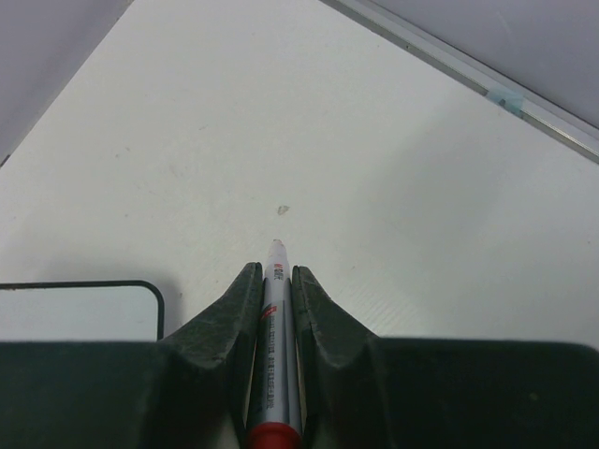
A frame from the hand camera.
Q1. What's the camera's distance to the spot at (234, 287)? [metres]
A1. 0.116 metres

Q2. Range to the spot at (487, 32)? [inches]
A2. 13.3 inches

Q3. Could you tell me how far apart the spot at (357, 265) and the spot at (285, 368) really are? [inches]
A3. 9.9 inches

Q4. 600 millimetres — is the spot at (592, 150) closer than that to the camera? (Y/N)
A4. Y

